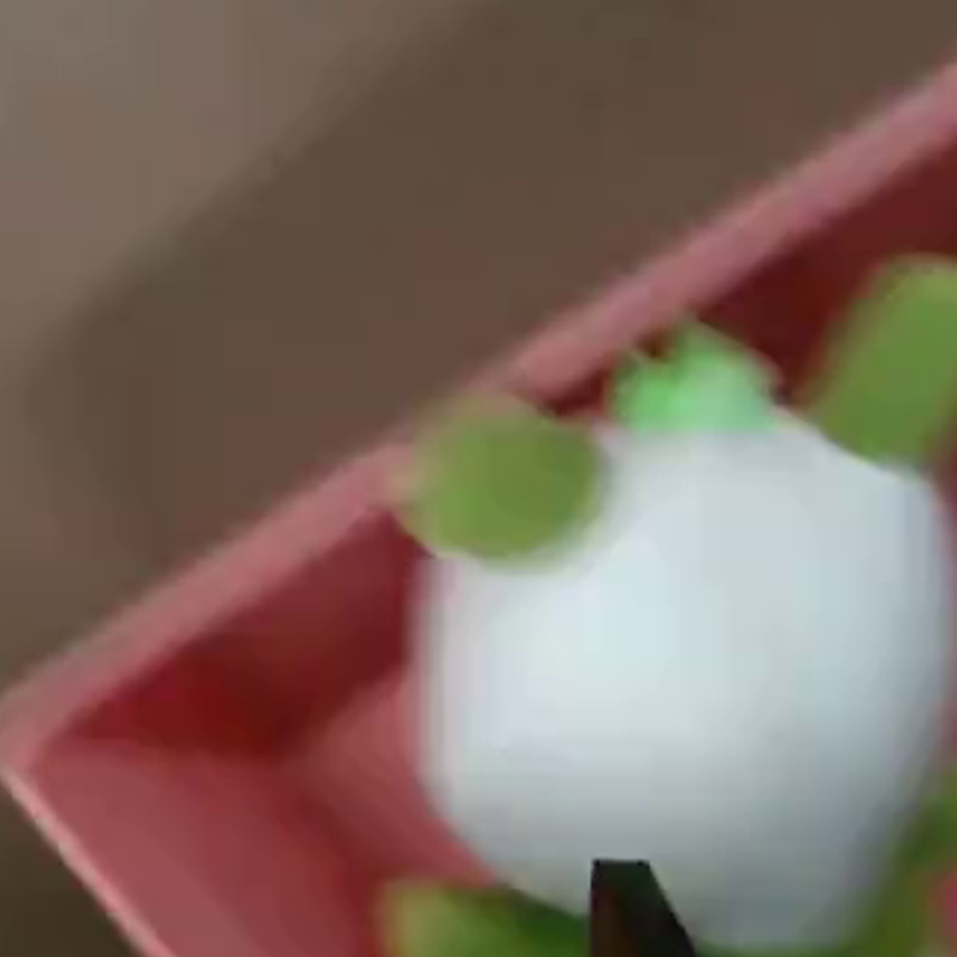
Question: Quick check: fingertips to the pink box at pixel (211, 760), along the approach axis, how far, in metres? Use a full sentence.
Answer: The pink box at pixel (211, 760) lies ahead of the gripper tips, along the gripper axis, by 0.147 m.

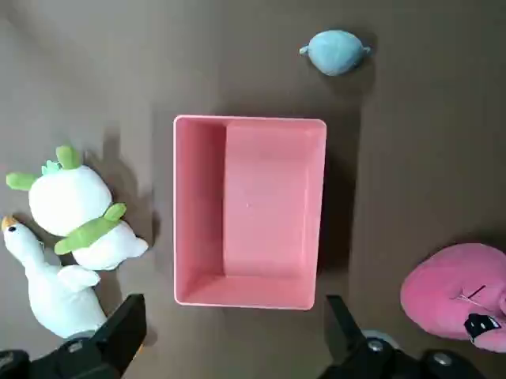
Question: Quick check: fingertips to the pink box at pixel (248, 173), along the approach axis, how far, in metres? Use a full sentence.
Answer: The pink box at pixel (248, 173) lies ahead of the gripper tips, along the gripper axis, by 0.435 m.

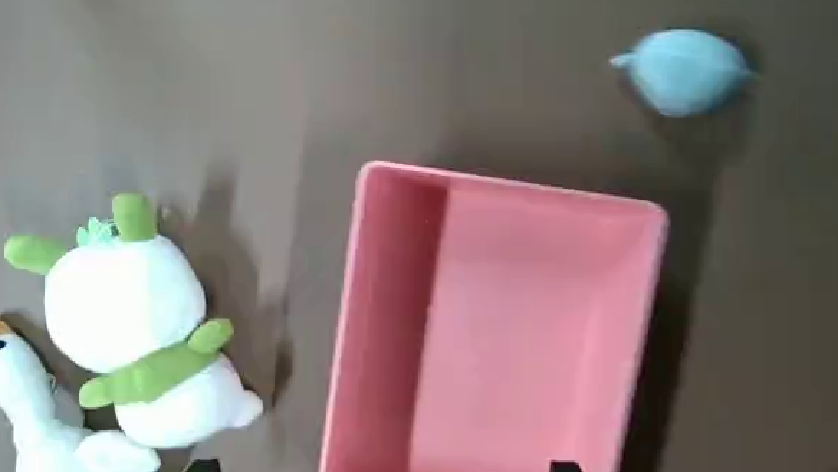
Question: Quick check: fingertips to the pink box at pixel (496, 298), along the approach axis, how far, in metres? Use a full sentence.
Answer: The pink box at pixel (496, 298) lies ahead of the gripper tips, along the gripper axis, by 0.381 m.

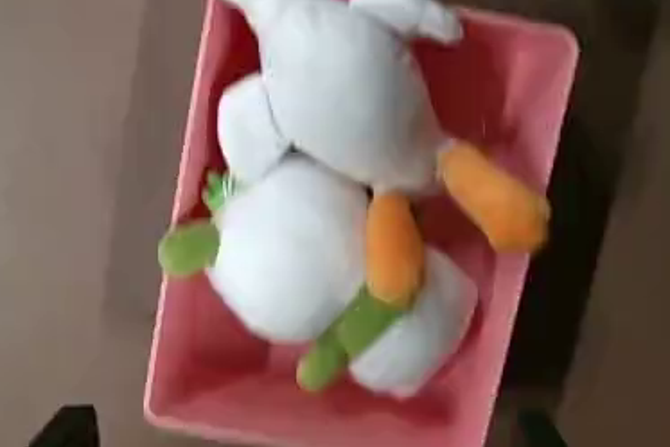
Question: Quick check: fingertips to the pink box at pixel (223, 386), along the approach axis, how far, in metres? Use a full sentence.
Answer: The pink box at pixel (223, 386) lies ahead of the gripper tips, along the gripper axis, by 0.370 m.

